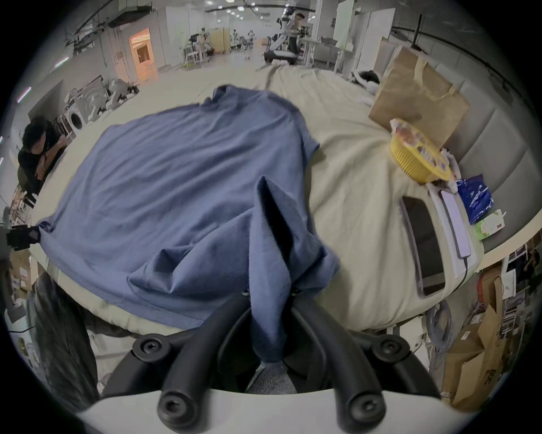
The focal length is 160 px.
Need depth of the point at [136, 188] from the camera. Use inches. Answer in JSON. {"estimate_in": 7.6}
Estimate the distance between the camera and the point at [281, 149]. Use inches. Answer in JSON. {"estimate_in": 8.9}
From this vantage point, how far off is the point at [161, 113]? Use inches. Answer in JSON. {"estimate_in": 12.3}
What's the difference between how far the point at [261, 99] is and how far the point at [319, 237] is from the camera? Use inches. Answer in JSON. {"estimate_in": 4.2}
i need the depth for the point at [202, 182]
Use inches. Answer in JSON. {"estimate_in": 8.0}
